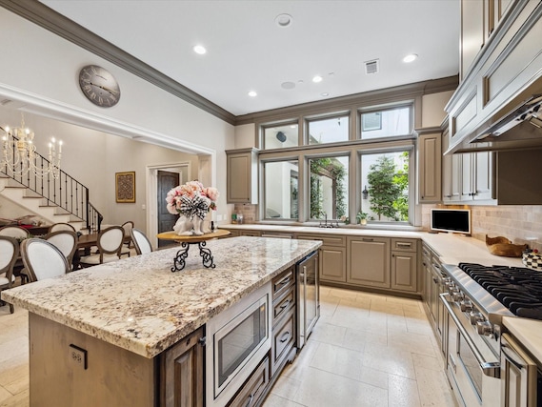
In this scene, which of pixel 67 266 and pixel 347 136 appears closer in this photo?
pixel 67 266

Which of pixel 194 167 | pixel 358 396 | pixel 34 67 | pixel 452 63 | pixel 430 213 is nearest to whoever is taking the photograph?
pixel 358 396

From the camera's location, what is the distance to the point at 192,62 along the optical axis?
10.5ft

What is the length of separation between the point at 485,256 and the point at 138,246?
126 inches

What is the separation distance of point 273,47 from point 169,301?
2.93 m

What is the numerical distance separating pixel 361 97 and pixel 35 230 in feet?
22.0

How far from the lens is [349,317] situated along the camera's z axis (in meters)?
2.91

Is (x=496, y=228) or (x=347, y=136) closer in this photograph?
(x=496, y=228)

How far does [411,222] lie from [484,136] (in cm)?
269

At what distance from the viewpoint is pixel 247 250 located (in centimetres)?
235

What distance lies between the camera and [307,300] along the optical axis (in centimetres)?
231

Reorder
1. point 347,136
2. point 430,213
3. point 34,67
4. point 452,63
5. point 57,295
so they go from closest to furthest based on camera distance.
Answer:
point 57,295, point 34,67, point 452,63, point 430,213, point 347,136

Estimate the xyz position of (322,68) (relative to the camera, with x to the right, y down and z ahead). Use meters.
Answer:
(0.71, -1.84, 3.32)

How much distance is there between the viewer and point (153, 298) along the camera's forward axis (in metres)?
1.17

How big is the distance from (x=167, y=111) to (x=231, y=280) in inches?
124

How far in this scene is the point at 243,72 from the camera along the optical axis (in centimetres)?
345

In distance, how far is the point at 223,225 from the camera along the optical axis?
496 cm

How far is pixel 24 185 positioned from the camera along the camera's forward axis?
5.77m

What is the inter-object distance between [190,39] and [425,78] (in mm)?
3291

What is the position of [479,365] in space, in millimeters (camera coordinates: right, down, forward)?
(1027, 797, 1190)

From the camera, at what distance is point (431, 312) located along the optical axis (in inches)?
104

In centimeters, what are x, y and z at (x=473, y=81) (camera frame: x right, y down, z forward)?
(121, -73, 145)
